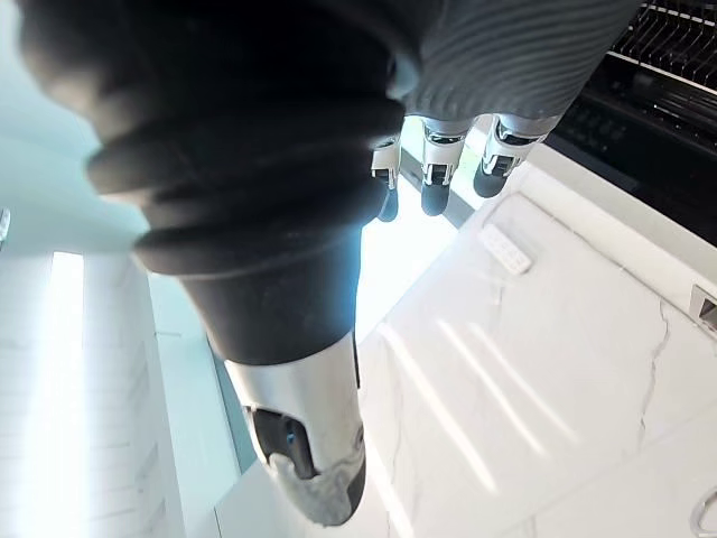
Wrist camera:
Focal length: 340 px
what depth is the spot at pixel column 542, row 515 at It's roughly 62.1 cm from the lens.
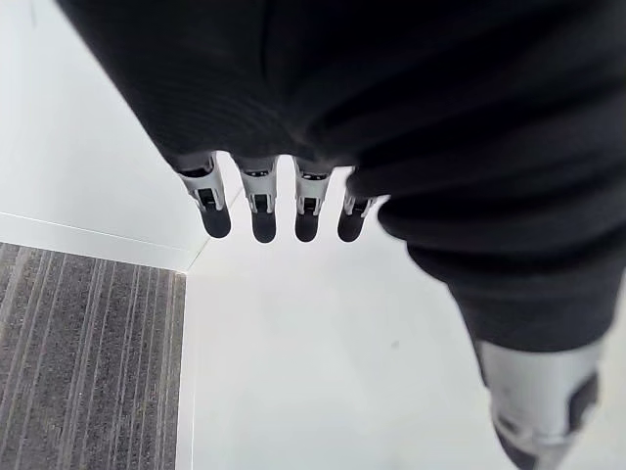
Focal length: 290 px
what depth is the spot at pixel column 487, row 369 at It's roughly 8.3 cm from the lens.
